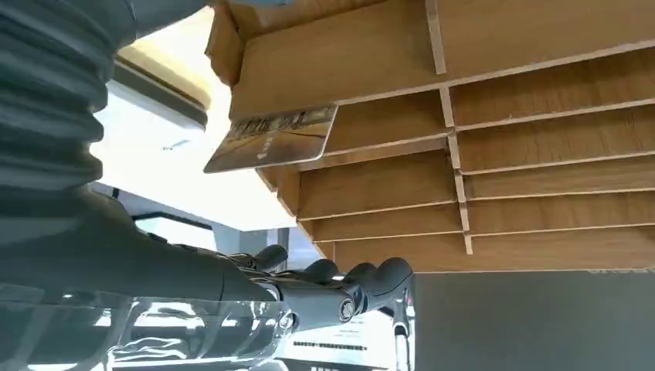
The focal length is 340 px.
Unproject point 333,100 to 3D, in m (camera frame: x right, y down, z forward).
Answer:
(0.002, -0.038, 0.144)

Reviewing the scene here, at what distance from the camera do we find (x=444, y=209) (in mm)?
206

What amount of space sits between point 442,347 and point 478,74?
244 millimetres

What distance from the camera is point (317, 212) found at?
0.706ft

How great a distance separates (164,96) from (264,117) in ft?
0.478

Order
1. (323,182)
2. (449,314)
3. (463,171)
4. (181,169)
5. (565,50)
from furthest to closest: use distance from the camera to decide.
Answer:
(181,169)
(449,314)
(323,182)
(463,171)
(565,50)

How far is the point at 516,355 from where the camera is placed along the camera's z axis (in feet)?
0.845

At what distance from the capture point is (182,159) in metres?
0.400

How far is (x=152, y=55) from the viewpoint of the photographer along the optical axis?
23.7cm

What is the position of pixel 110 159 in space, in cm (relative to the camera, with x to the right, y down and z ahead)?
(-26.6, -3.5, 40.4)

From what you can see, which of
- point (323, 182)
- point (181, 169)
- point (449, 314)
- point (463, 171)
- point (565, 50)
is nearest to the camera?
point (565, 50)

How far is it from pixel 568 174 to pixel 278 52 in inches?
6.23

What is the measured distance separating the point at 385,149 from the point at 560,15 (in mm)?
94

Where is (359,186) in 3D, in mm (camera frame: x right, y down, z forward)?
(20, -1, 209)

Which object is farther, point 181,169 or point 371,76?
point 181,169

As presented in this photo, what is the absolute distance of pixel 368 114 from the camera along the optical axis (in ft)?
0.559

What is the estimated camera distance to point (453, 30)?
134mm

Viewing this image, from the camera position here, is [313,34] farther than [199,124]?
No

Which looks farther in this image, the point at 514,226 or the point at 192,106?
the point at 192,106

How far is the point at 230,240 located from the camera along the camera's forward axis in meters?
1.520

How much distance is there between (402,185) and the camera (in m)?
0.197

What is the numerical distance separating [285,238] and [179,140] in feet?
6.206

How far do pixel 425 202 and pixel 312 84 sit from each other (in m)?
0.090
